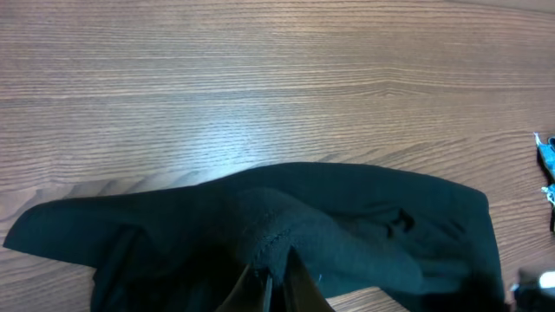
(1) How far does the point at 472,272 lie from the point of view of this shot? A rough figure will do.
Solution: 41 centimetres
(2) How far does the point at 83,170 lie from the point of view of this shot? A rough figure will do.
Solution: 28 centimetres
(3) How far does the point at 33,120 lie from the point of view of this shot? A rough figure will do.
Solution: 28 centimetres
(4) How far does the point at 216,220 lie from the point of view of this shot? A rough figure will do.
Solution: 30 centimetres
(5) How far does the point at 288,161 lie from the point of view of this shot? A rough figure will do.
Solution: 36 centimetres
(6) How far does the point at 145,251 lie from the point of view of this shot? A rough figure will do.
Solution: 28 centimetres
